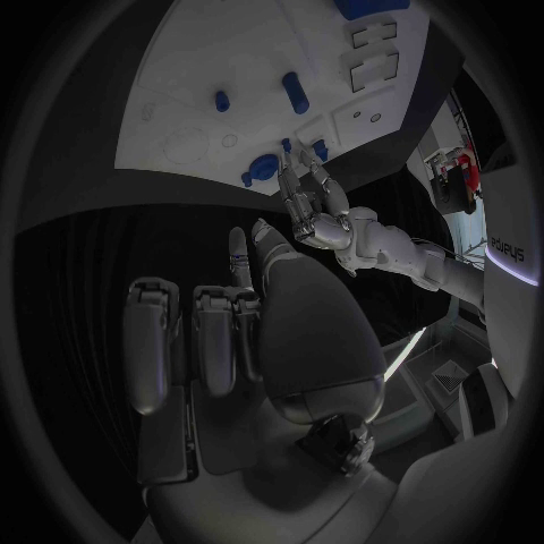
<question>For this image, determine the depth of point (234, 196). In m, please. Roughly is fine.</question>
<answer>It's 0.39 meters away.</answer>
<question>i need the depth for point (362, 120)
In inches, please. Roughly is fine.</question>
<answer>About 7 inches.</answer>
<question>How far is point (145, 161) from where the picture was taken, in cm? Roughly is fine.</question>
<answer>I'd say 15 centimeters.</answer>
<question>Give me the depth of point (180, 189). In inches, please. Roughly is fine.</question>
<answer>About 10 inches from the camera.</answer>
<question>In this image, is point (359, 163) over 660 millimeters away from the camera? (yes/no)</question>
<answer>no</answer>
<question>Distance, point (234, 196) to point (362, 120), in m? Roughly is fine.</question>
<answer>approx 0.33 meters</answer>
